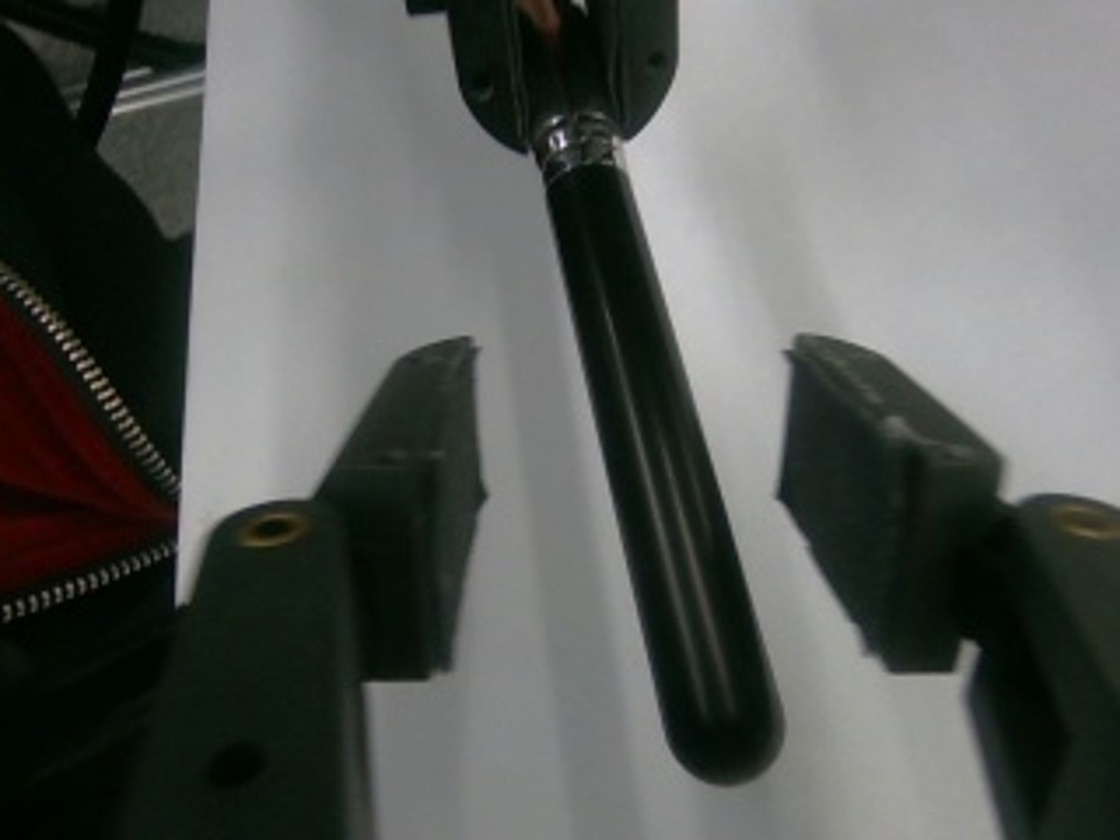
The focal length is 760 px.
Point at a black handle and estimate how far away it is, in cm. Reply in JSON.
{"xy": [708, 656], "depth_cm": 7.7}
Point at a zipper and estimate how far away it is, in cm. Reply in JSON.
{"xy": [78, 586], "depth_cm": 16.9}
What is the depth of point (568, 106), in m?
0.103
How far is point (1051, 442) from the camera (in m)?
0.146
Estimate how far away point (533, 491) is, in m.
0.159
